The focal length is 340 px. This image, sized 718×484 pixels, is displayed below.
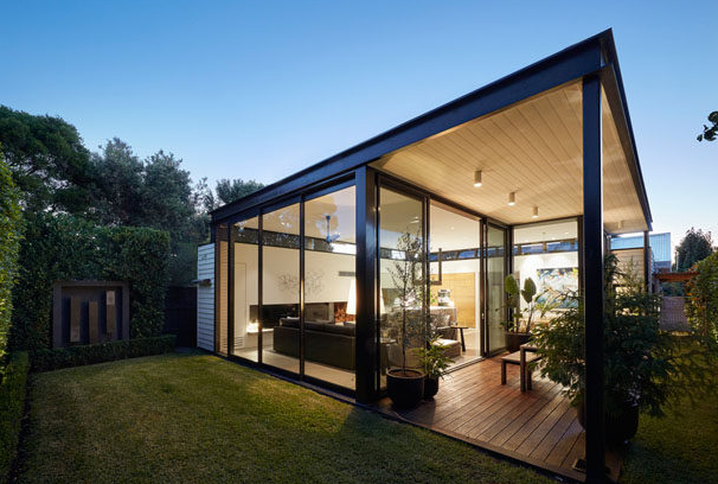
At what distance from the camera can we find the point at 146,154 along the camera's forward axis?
13.6 metres

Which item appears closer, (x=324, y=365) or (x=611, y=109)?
(x=611, y=109)

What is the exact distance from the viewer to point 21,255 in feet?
18.1

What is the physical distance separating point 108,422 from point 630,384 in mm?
5090

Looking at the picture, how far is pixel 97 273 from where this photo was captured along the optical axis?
21.3 ft

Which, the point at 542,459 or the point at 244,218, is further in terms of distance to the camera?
the point at 244,218

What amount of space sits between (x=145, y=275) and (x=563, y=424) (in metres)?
7.75

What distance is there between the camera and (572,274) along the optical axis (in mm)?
7989

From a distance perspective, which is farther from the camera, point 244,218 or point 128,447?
point 244,218

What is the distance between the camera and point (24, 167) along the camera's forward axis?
447 inches

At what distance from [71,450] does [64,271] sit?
447 centimetres

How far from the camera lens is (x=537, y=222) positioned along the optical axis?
804 cm

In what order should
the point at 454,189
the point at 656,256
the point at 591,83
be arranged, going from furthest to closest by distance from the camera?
1. the point at 656,256
2. the point at 454,189
3. the point at 591,83

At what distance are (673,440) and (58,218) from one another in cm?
933

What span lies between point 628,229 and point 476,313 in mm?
4394

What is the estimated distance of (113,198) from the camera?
1286 centimetres

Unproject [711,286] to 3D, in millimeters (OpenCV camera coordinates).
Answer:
(6054, 746, 6246)

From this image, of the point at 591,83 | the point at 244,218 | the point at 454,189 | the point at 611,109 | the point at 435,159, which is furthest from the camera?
the point at 244,218

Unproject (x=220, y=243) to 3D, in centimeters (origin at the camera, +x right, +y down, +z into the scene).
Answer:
(-307, 1, 727)

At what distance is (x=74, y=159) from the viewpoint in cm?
1220

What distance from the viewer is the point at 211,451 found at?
2.96 metres

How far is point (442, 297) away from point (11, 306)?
26.1 feet

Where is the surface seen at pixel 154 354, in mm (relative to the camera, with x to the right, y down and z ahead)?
(-4435, 2389, 7069)
